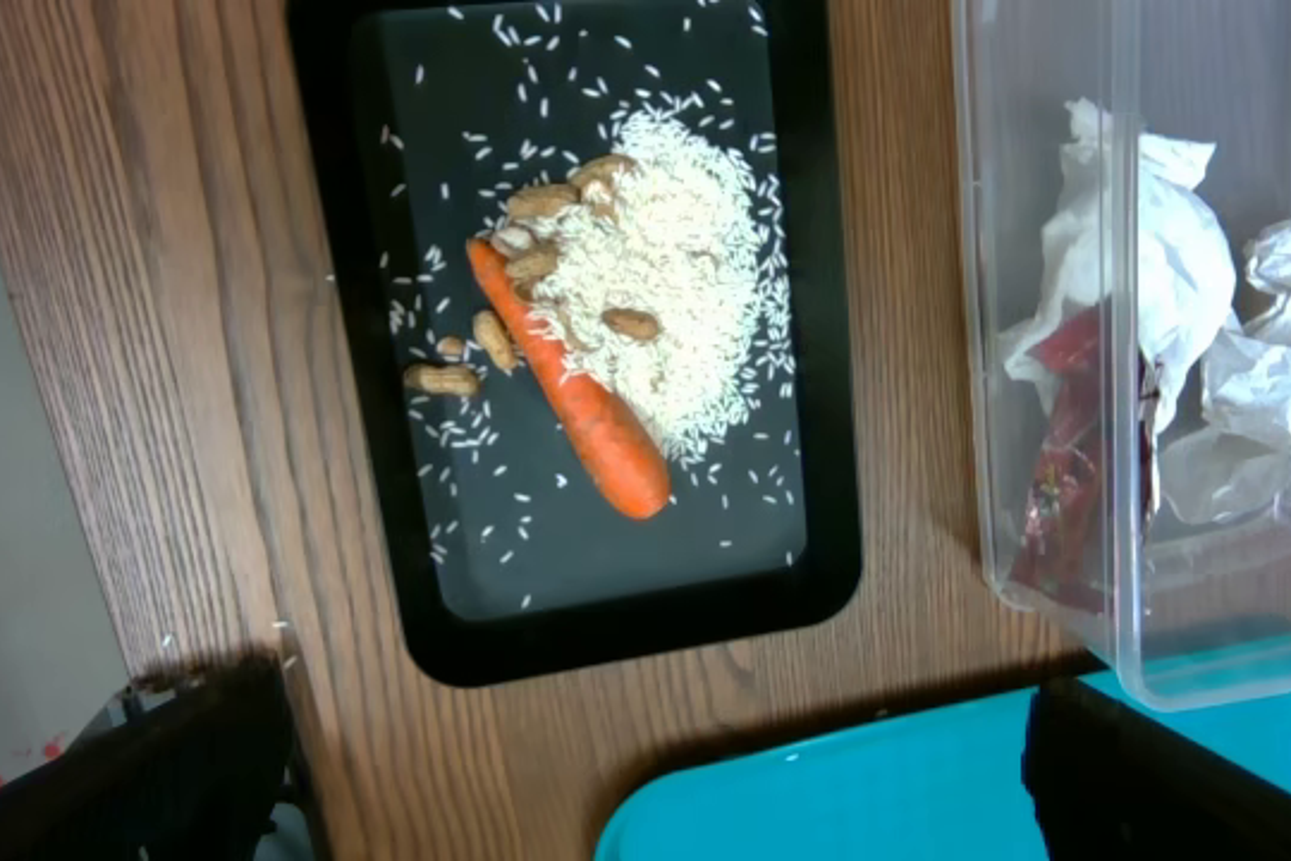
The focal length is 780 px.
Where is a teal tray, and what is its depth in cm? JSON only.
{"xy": [900, 788], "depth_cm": 39.2}
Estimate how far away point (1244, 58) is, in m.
0.35
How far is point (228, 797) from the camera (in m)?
0.08
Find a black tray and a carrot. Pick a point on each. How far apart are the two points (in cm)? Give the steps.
Black tray: at (613, 589), depth ≈ 34.6 cm
Carrot: at (622, 462), depth ≈ 31.3 cm
Difference across the image ≈ 5.8 cm
Depth difference = 34.6 − 31.3 = 3.3 cm
Straight-line distance = √(difference across the image² + depth difference²) = √(5.8² + 3.3²) = 6.7 cm
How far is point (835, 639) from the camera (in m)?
0.37
